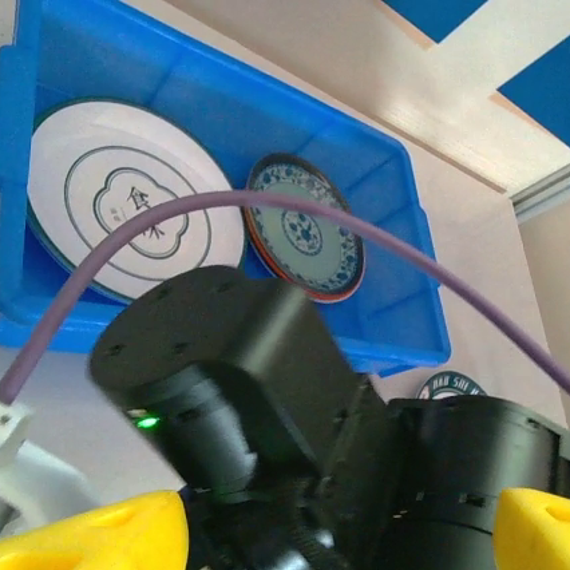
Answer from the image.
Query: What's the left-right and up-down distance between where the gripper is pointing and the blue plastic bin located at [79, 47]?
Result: 18.6 cm to the left, then 8.7 cm up.
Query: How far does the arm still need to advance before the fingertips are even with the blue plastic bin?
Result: Approx. 35.4 cm.
